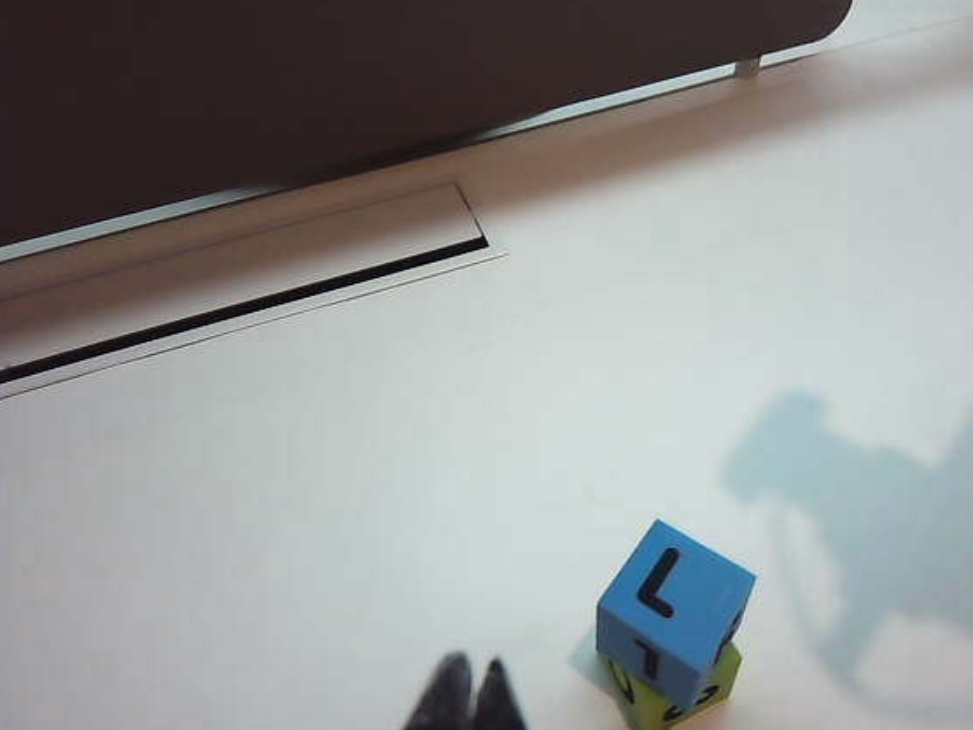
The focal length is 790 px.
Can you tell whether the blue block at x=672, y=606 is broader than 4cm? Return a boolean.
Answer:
true
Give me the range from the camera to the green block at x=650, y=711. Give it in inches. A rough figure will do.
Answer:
14in
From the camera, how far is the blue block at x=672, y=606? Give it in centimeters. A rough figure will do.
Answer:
34cm
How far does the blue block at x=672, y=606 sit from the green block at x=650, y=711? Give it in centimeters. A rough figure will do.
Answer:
7cm
